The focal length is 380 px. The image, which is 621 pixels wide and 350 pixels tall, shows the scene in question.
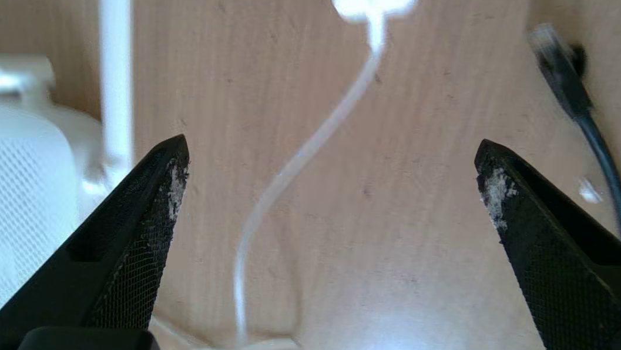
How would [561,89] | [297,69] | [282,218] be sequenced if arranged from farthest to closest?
[282,218], [297,69], [561,89]

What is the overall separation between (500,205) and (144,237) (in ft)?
0.29

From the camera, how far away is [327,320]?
0.798 feet

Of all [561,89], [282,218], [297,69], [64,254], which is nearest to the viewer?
[64,254]

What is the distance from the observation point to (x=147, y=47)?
0.649 feet

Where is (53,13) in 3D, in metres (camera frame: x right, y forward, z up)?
(-0.141, 0.201, 0.088)

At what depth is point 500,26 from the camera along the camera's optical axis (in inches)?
6.54

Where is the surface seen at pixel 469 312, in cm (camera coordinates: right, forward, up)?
(9.1, 22.2, -7.9)

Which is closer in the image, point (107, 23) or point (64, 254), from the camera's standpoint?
point (64, 254)

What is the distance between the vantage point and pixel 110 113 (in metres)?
0.20

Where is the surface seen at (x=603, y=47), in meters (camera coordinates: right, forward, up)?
(0.125, 0.162, 0.054)

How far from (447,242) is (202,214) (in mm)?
142

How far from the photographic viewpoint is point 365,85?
18.5 cm

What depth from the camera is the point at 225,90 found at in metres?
0.20

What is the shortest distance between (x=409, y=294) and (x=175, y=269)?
150 mm

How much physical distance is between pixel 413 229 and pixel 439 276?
3.3 cm

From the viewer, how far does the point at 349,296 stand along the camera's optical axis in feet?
0.77

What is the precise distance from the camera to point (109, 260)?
68 millimetres

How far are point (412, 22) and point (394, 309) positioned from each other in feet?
0.53

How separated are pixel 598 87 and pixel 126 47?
0.748 ft

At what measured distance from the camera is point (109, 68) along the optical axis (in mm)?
196

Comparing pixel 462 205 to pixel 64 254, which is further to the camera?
pixel 462 205

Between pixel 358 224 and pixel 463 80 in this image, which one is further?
pixel 358 224
